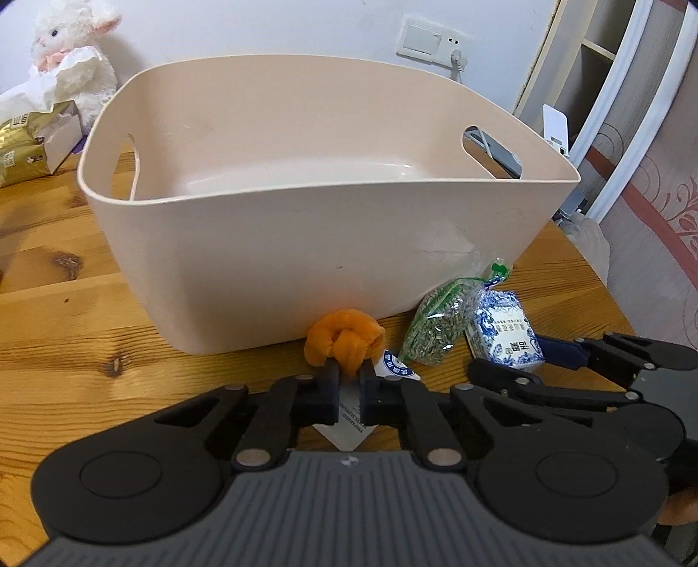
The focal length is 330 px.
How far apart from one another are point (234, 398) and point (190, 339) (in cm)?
7.7

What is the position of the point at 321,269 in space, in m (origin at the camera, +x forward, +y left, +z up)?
(0.132, 0.011, 0.006)

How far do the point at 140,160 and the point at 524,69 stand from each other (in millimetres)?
868

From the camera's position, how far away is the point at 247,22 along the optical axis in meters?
0.389

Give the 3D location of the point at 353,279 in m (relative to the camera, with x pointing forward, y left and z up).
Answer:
(0.147, -0.002, 0.002)

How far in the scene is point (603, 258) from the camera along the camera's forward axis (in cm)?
53.4

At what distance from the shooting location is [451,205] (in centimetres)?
12.7

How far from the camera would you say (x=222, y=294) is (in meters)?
0.122

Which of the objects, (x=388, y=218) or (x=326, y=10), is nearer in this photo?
(x=388, y=218)

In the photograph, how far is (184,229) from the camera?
88 mm

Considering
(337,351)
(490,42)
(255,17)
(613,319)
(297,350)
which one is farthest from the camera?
(490,42)

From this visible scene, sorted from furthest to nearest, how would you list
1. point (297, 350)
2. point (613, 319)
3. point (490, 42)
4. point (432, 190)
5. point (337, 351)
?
point (490, 42)
point (613, 319)
point (297, 350)
point (337, 351)
point (432, 190)

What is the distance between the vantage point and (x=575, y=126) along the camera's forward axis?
2.382 feet

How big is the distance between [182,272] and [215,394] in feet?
0.147

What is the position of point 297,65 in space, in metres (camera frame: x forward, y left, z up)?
(0.231, 0.045, 0.187)

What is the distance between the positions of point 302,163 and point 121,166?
0.206m

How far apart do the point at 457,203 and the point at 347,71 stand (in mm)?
209

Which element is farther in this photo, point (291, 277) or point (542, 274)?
point (542, 274)

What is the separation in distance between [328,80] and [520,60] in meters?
0.671

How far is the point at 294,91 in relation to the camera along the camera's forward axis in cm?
24.9

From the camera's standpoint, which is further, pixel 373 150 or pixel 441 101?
pixel 373 150

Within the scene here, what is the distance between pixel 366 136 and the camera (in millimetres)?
314

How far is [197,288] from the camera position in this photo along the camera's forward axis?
113 mm
